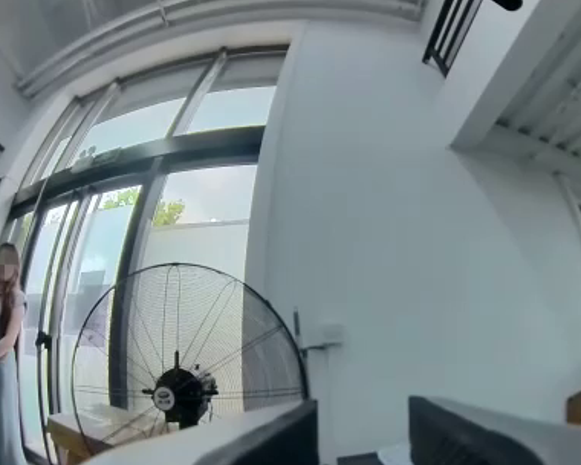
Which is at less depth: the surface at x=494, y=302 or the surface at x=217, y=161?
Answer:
surface at x=494, y=302
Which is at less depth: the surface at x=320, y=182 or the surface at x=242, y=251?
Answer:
surface at x=320, y=182
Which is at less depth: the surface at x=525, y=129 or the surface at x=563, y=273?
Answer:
surface at x=563, y=273
